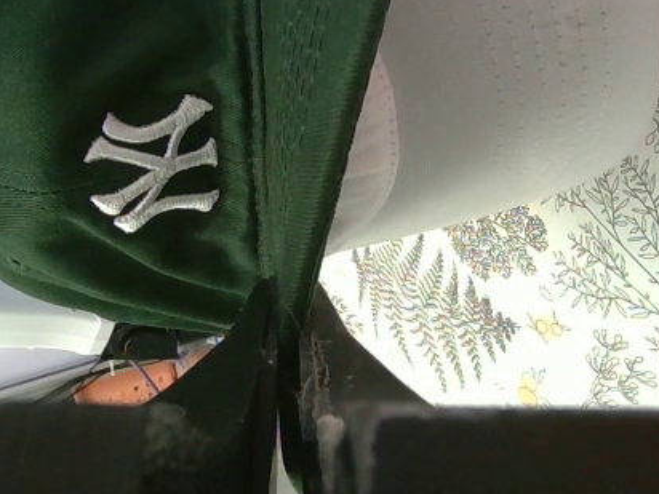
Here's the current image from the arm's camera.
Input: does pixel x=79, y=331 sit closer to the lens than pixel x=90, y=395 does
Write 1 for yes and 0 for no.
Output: 1
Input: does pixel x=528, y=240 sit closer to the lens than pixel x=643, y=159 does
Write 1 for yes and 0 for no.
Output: 0
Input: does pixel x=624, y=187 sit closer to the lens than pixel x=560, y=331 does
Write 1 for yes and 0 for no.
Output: 1
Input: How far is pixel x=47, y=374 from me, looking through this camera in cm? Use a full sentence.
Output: In camera coordinates, pixel x=47, y=374 has a depth of 100.2 centimeters.
